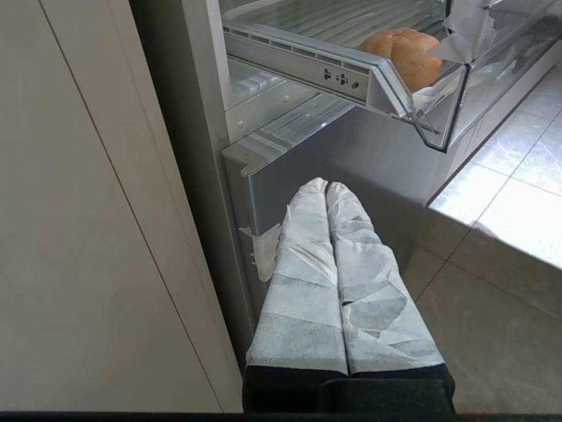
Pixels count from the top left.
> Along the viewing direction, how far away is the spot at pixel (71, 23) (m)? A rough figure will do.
The spot at pixel (71, 23) sits about 0.30 metres away.
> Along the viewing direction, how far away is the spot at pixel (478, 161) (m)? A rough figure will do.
The spot at pixel (478, 161) sits about 1.54 metres away.
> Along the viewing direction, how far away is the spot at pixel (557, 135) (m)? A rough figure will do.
The spot at pixel (557, 135) sits about 1.64 metres away.
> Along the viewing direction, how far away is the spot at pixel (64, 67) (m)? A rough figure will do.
The spot at pixel (64, 67) sits about 0.31 metres away.
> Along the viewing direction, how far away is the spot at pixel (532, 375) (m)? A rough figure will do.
The spot at pixel (532, 375) sits about 1.02 metres away.
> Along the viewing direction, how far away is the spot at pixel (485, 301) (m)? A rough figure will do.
The spot at pixel (485, 301) sits about 1.15 metres away.
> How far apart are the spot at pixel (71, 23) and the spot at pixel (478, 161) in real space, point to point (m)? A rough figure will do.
roughly 1.58 metres
